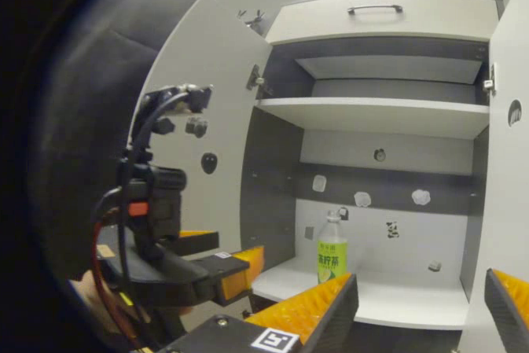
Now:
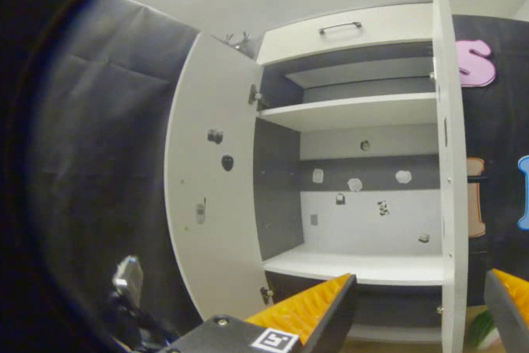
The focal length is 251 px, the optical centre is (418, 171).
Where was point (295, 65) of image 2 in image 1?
[311, 49]
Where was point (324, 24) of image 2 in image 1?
[355, 4]
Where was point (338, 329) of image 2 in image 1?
on the gripper
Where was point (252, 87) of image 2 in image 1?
[254, 69]
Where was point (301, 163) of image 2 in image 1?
[301, 167]
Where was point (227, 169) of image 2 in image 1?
[209, 165]
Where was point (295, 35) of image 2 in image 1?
[318, 13]
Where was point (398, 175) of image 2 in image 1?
[415, 195]
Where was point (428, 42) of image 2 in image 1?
[482, 42]
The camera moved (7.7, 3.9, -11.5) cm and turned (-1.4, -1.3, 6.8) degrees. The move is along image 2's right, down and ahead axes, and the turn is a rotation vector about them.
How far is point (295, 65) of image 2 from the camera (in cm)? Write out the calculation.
Match in image 1: (311, 49)
Lens distortion: too large to triangulate
Depth by eye ~ 59.8 cm
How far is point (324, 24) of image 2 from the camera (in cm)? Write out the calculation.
Match in image 1: (355, 4)
Lens distortion: too large to triangulate
Depth by eye ~ 54.2 cm
